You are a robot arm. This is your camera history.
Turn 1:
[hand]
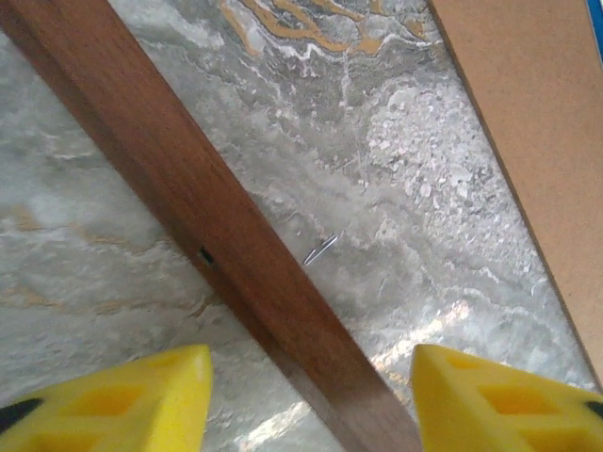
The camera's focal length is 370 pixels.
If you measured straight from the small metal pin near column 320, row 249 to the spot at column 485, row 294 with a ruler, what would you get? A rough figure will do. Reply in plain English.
About 0.06 metres.
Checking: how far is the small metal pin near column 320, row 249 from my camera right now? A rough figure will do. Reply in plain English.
Looks like 0.11 metres.
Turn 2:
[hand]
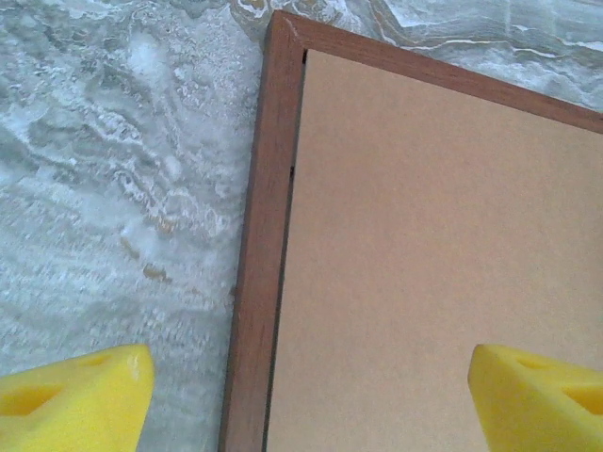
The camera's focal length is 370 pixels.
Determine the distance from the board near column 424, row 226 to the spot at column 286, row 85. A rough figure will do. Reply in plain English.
0.09 metres
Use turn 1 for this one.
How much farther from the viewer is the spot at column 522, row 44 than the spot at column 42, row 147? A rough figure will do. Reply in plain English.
0.03 metres.
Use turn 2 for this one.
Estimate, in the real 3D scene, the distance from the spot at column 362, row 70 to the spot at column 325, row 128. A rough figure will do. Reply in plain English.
They're about 0.03 metres apart.
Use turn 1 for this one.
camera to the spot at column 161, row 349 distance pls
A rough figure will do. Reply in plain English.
0.10 metres from the camera.
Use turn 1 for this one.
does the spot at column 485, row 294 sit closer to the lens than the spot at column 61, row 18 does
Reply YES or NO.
NO
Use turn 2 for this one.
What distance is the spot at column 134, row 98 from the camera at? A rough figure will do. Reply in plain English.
About 0.15 metres from the camera.
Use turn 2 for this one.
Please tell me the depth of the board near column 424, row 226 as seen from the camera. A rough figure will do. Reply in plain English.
The board near column 424, row 226 sits about 0.18 metres away.
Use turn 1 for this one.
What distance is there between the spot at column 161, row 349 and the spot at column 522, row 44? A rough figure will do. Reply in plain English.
It's about 0.14 metres.
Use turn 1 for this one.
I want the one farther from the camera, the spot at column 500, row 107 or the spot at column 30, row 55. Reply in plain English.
It's the spot at column 500, row 107.
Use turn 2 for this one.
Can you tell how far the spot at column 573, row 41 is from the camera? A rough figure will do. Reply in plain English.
About 0.25 metres.
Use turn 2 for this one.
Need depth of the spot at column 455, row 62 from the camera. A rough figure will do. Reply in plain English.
It's roughly 0.21 metres from the lens.
